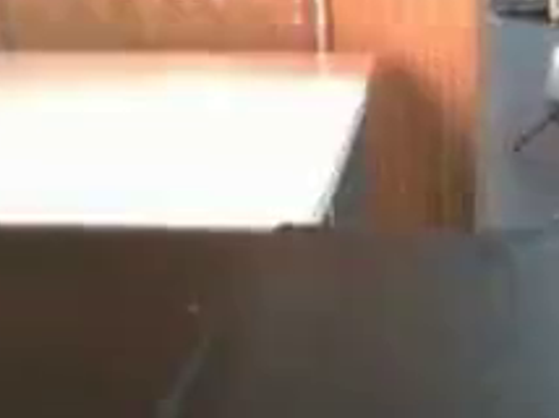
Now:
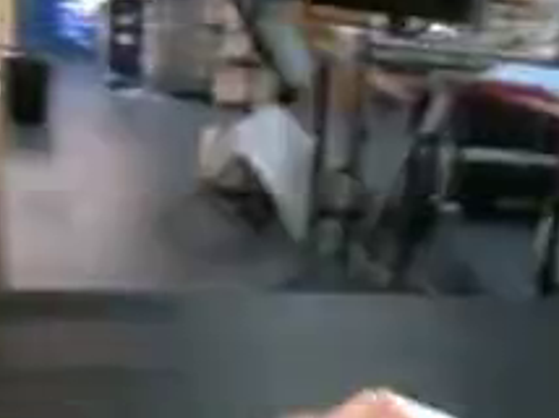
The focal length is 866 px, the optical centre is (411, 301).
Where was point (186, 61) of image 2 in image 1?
out of view
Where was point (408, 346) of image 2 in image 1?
out of view
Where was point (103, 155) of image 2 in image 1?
hidden
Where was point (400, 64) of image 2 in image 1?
out of view
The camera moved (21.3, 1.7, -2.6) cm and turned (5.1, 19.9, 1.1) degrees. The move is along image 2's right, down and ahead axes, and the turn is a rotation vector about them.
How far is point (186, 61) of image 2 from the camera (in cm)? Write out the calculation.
In image 1: out of view, so can't triangulate
Depth by eye ≈ 621.7 cm
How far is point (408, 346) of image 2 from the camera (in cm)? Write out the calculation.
In image 1: out of view, so can't triangulate
Depth by eye ≈ 58.6 cm
